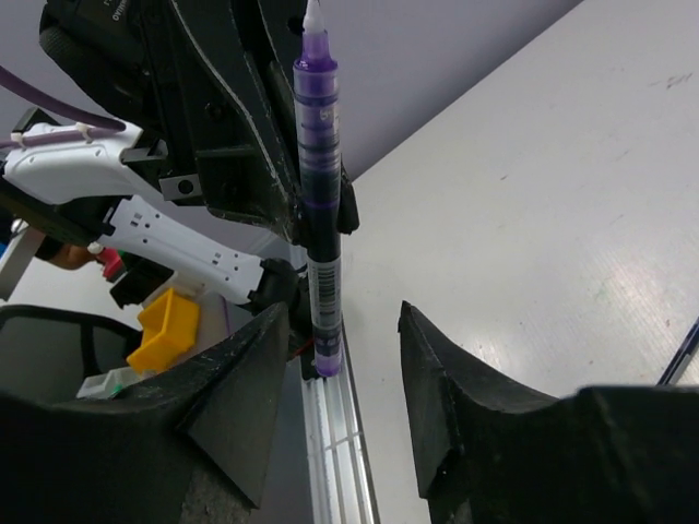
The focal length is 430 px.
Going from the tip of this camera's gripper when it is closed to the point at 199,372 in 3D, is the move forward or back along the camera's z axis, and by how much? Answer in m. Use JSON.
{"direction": "back", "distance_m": 0.061}

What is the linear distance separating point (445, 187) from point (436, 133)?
12.8cm

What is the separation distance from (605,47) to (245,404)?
694 millimetres

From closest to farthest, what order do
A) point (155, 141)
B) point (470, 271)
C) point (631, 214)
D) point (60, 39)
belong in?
point (60, 39), point (155, 141), point (631, 214), point (470, 271)

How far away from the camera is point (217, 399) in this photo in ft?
0.251

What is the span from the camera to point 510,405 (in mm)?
65

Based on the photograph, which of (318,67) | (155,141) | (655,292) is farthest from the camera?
(655,292)

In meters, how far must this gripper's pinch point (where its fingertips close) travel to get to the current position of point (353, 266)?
0.563

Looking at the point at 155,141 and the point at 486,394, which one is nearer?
the point at 486,394

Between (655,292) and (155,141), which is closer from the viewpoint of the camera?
(155,141)

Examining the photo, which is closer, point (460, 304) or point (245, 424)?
point (245, 424)

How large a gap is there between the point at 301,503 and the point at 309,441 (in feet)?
0.251

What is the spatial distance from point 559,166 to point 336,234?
1.694 feet

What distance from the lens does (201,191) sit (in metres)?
0.178

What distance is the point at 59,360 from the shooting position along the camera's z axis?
4.541 feet

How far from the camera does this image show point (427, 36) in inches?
27.53

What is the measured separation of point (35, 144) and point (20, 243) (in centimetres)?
66.4

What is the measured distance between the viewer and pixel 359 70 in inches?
28.38

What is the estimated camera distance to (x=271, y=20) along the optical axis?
142 mm

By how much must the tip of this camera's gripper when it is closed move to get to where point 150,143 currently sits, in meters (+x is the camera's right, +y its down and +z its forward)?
(-0.144, -0.102, 0.157)

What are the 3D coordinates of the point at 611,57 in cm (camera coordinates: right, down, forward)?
(34.0, -27.3, 57.1)

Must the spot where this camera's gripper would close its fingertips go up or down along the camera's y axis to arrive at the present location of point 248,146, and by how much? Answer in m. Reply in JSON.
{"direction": "up", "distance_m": 0.058}

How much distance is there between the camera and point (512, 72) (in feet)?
2.236

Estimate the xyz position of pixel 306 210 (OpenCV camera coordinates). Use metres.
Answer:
(-0.013, -0.012, 0.108)

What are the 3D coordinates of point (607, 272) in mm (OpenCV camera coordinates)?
(261, 13, 445)

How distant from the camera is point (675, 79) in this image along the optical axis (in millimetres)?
496

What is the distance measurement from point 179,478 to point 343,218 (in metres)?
0.069
